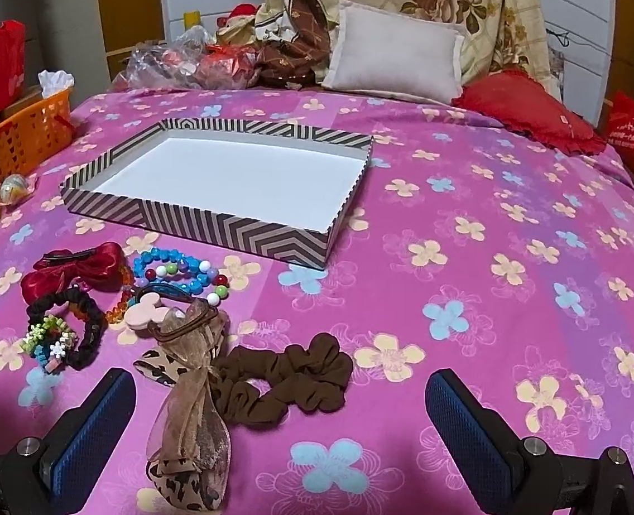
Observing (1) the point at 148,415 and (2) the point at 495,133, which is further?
(2) the point at 495,133

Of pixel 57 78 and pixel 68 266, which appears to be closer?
pixel 68 266

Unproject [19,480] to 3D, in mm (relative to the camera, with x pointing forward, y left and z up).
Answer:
(39, 60, -46)

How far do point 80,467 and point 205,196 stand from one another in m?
0.330

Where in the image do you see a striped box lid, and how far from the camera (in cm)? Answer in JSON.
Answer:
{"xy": [217, 221], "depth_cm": 27.3}

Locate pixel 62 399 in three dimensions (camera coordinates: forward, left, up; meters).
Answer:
(0.168, 0.166, -0.094)

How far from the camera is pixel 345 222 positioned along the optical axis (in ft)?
1.091

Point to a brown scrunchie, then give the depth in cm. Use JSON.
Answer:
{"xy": [284, 380], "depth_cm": 18.5}

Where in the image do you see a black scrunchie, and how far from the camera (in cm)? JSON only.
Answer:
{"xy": [72, 325], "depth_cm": 21.6}

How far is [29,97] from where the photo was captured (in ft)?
1.346

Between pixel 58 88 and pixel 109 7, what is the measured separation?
994 mm

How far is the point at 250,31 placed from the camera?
946mm

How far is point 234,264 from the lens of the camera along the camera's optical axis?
10.98 inches

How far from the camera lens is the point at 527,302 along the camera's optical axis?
25.9 cm

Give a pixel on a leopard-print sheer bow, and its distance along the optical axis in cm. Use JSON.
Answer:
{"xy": [189, 425], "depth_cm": 13.4}

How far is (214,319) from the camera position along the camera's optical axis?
204 mm

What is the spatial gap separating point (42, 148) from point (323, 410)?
664 mm

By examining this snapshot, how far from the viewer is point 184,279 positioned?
262mm

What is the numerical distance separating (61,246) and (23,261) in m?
0.051

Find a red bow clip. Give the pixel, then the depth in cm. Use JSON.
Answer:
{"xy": [72, 272], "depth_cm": 24.5}

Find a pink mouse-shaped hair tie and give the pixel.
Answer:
(144, 311)

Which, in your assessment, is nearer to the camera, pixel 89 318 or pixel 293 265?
pixel 89 318

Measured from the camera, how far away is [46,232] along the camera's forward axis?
311 mm
